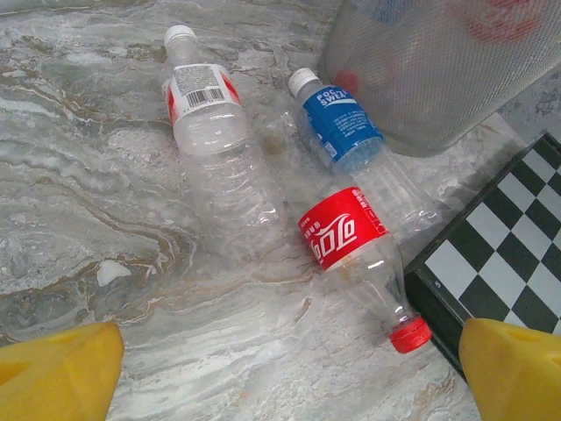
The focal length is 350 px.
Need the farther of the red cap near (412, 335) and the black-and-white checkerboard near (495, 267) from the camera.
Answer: The black-and-white checkerboard.
